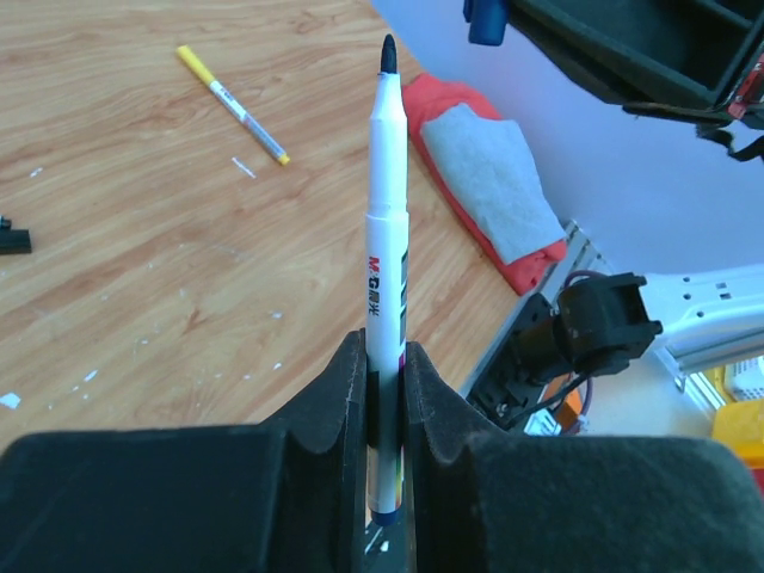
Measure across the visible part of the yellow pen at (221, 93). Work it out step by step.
Real size ≈ 14.3 cm
Endpoints: (179, 47), (286, 163)
Size in pixels = √((286 − 179)² + (163 − 47)²) = 158 px
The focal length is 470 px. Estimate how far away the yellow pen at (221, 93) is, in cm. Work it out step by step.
Depth = focal length × real size ÷ size in pixels = 470 × 14.3 ÷ 158 = 42.5 cm
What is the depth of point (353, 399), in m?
0.095
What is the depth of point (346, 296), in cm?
43.1
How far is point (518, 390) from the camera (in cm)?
49.5
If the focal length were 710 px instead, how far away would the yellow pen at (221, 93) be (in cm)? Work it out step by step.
Depth = focal length × real size ÷ size in pixels = 710 × 14.3 ÷ 158 = 64.3 cm
